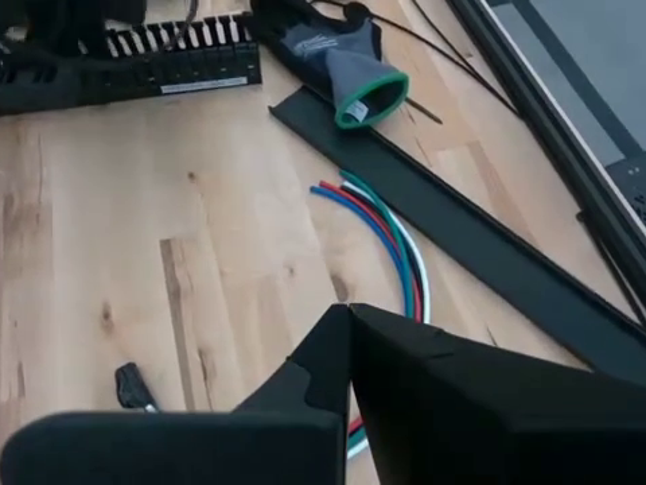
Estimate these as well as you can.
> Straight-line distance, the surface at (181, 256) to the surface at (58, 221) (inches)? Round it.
5
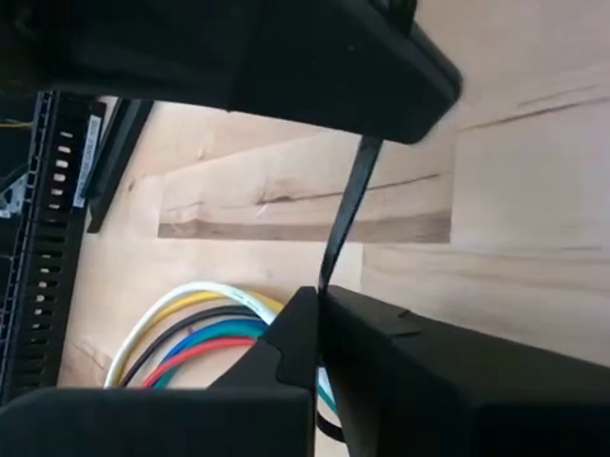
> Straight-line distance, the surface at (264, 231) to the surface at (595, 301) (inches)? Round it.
5
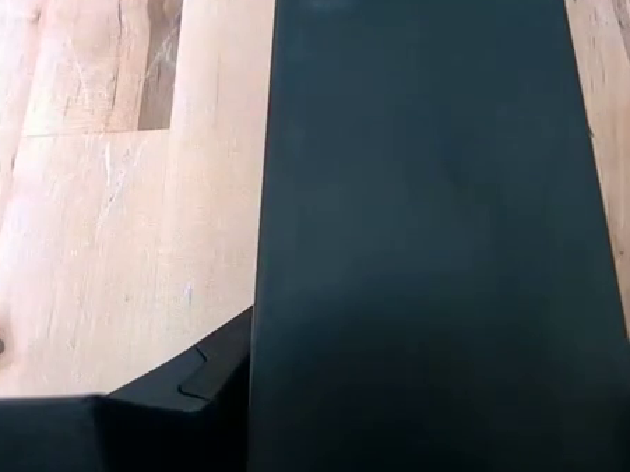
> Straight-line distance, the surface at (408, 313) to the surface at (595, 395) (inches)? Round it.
1
